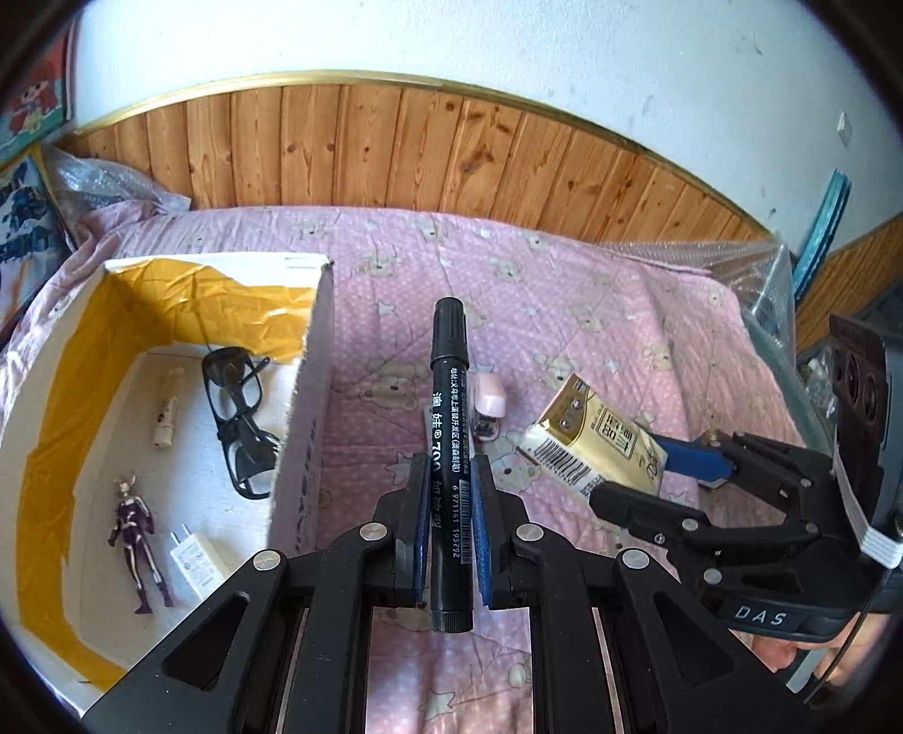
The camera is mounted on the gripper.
**So how far away from us is the pink bed quilt at (656, 337) in this picture, in millimetres? Number only.**
430

**Estimate the black marker at (450, 467)'s real width, not how big it looks in the image. Give it in millimetres. Number only.**
13

